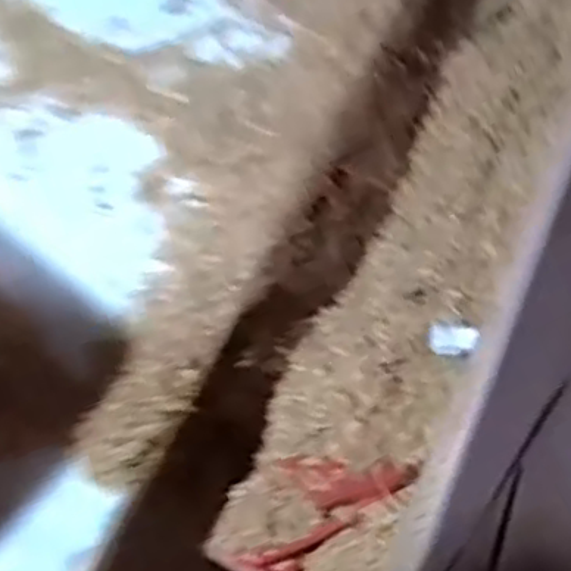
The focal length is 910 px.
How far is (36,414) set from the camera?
476 millimetres

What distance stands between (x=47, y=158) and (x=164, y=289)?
11.4 cm

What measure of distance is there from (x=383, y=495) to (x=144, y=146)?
23.8cm

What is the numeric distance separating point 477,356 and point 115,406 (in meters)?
0.19

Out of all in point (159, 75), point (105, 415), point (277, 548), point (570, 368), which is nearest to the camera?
point (105, 415)

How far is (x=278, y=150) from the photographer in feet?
1.68

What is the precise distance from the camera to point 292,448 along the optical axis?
495mm

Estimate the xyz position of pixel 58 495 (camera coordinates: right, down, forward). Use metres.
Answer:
(-0.105, 0.097, 0.447)

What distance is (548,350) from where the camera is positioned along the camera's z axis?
109.0cm

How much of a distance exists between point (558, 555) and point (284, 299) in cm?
66.9

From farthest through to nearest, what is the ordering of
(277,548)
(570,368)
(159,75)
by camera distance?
(570,368), (159,75), (277,548)

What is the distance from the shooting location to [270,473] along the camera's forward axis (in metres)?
0.50

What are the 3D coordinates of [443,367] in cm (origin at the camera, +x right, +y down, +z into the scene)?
(9.3, 4.8, 53.1)

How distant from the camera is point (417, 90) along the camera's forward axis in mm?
609

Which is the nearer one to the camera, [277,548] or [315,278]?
[277,548]

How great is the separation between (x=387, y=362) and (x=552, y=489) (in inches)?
25.25

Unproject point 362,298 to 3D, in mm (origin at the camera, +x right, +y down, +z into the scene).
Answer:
(46, 7, 543)

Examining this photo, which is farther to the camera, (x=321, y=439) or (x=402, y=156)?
(x=402, y=156)

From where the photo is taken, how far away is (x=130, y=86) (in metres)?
0.54

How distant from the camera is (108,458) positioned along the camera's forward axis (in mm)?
446

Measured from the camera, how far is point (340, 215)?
59.0 cm

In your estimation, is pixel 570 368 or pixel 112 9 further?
pixel 570 368

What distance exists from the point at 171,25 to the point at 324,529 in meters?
0.31
